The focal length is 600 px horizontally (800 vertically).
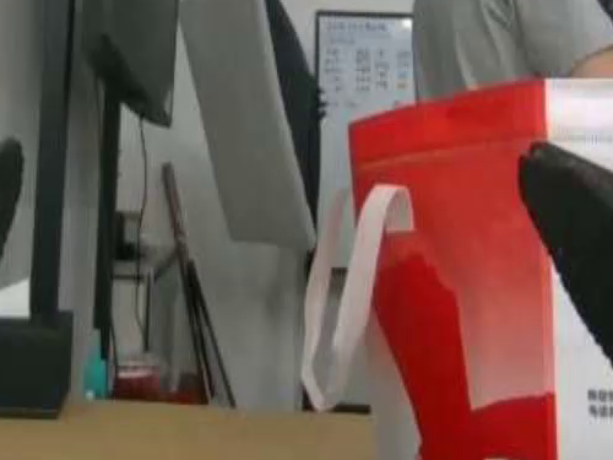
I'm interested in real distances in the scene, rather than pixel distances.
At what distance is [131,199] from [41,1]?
189.5 cm

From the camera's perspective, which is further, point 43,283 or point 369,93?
point 369,93

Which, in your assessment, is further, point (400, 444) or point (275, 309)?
point (275, 309)

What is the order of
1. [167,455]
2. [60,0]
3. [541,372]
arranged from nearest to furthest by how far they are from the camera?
[541,372], [167,455], [60,0]

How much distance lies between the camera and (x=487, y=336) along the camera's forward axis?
349 mm

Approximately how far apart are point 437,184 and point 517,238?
5.0 cm

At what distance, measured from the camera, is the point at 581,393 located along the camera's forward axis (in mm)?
334

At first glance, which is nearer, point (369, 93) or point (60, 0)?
point (60, 0)

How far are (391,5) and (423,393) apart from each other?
3045 millimetres

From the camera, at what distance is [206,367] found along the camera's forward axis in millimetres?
2881

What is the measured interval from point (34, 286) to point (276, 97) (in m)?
0.969

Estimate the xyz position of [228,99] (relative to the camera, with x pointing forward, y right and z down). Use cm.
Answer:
(194.9, -25.9, -32.5)

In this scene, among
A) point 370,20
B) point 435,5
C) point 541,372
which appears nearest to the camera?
point 541,372

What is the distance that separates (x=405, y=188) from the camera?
1.248 feet

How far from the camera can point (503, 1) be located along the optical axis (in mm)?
1150

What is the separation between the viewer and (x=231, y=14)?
180.8 cm

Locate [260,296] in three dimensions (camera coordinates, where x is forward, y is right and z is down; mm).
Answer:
(3211, -251, 264)

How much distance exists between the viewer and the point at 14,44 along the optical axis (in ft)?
3.231

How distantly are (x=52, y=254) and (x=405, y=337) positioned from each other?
77.8cm

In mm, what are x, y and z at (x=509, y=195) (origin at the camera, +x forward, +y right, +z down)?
(339, 109, -15)

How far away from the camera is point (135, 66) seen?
1.045 m

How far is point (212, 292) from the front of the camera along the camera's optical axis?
10.448 ft

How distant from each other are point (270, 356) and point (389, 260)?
288.6 cm
